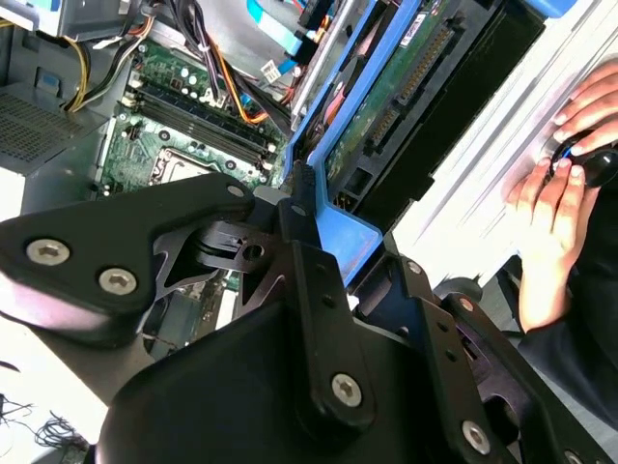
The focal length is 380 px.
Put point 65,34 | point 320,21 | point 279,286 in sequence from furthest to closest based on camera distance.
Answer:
1. point 65,34
2. point 320,21
3. point 279,286

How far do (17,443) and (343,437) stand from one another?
2527 mm

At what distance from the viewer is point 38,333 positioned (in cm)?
6.2

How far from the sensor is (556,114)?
16.68 inches

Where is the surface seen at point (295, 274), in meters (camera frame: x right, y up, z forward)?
(-0.003, -0.010, 0.086)

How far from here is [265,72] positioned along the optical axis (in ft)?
1.117

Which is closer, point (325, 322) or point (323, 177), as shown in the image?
point (325, 322)

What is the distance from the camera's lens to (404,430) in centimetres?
7.1

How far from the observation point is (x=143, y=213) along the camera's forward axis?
0.277 ft

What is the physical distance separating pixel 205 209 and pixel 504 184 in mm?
460

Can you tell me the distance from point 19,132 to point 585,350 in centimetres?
69.7

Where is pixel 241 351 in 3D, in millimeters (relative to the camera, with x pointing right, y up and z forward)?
(-12, -22, 69)

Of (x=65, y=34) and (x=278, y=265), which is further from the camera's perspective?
(x=65, y=34)

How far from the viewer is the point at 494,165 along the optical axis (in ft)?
1.488

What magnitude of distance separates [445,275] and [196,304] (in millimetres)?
338

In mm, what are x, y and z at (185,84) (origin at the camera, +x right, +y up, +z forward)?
(-120, 143, 375)

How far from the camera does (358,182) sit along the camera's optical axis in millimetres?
134

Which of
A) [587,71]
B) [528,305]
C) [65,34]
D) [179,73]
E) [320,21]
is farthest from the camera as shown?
[528,305]

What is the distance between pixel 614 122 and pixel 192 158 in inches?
17.16

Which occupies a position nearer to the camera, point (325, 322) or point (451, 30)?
point (325, 322)

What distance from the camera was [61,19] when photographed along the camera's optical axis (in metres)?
0.222

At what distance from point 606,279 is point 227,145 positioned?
526mm

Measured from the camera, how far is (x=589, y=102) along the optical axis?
39.6cm
